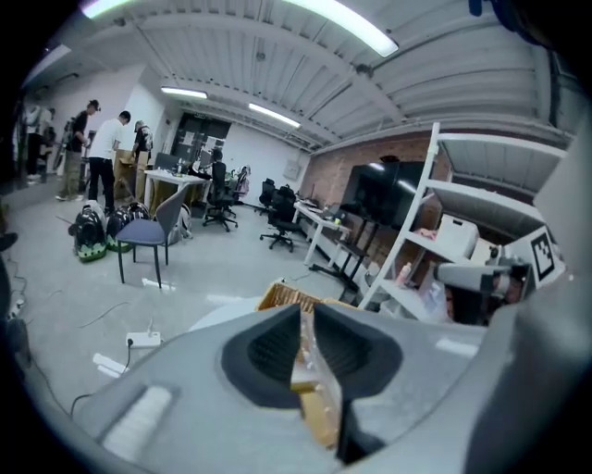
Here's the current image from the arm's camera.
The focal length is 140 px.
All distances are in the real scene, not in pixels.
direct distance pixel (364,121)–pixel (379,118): 0.34 metres.
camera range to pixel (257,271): 1.52 metres.
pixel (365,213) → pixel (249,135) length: 4.13 metres.
